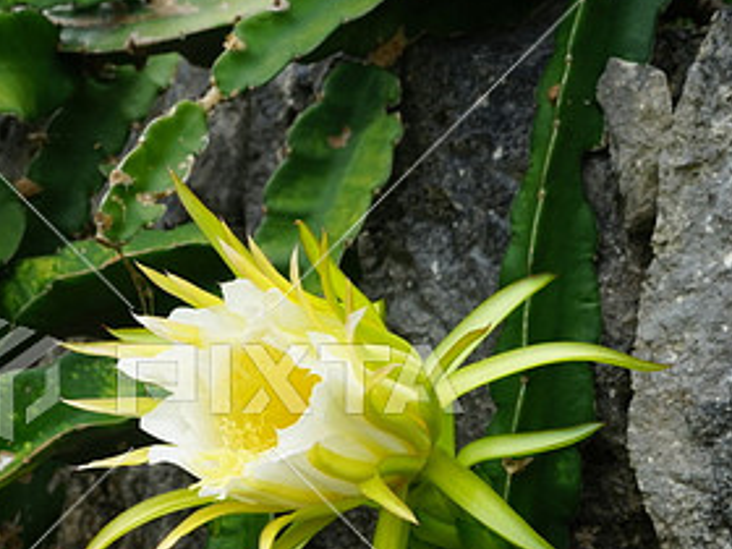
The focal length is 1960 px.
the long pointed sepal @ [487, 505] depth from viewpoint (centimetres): 111.3
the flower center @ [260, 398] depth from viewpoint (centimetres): 113.6
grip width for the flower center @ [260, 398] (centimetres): 6.3
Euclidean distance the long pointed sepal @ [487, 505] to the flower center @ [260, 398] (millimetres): 144
